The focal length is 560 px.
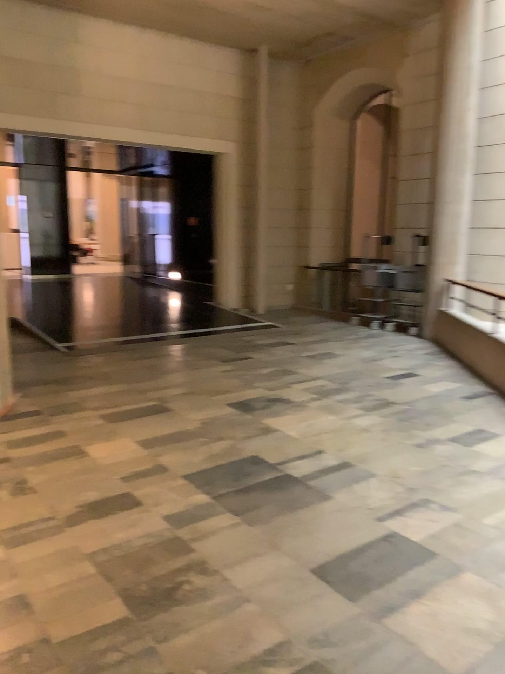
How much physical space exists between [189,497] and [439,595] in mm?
1455

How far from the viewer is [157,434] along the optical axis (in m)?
4.25

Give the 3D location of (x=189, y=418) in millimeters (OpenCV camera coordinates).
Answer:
(-527, 686, 4609)

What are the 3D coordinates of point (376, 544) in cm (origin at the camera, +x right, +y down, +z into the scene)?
(60, 103, 276)

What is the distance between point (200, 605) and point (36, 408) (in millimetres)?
2959

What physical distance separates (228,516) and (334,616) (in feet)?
3.04

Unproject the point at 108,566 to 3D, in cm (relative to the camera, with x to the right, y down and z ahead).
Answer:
(-67, 106, 258)

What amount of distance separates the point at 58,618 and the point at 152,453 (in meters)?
1.69

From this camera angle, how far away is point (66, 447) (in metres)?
3.95

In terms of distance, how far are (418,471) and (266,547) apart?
135cm

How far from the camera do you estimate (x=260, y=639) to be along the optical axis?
2117 millimetres

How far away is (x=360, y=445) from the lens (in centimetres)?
407

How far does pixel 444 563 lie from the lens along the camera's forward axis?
262 cm

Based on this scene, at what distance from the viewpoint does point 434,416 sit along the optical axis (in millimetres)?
4684

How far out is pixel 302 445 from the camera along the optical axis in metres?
4.07

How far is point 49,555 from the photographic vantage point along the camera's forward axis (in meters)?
2.66

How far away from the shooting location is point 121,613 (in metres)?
2.27
